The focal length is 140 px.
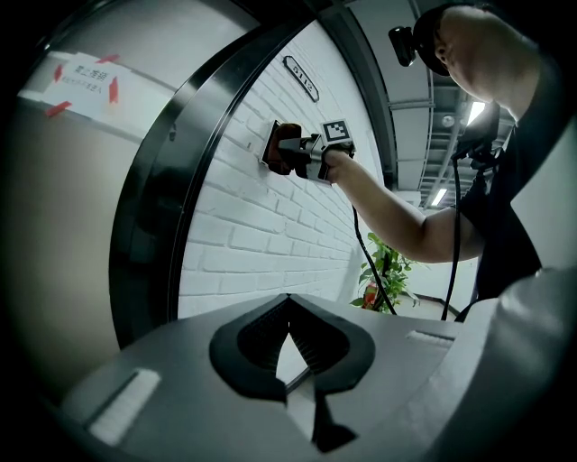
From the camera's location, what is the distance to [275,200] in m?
0.42

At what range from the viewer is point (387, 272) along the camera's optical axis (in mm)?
1160

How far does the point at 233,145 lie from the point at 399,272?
166.7 cm

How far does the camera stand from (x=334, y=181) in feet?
1.02

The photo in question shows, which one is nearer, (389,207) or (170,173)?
(170,173)

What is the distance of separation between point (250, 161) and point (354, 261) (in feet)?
4.55

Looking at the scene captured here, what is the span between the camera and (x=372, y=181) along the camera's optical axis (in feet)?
0.83

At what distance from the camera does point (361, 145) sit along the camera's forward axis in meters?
1.21

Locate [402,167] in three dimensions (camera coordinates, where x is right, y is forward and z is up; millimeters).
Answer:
(2435, 2268, 1339)

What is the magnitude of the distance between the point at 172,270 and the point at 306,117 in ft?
2.29

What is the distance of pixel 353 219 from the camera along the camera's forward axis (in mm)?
1107

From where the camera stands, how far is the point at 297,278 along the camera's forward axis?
576 mm

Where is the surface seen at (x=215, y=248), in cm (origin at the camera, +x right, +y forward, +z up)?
(-17.5, 29.8, -4.5)

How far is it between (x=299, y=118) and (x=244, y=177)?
0.37m

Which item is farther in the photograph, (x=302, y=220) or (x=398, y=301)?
(x=398, y=301)

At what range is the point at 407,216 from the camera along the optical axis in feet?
0.75

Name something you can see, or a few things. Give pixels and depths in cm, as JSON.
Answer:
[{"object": "cloth", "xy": [277, 163], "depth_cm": 33.7}]

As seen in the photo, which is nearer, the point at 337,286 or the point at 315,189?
the point at 315,189
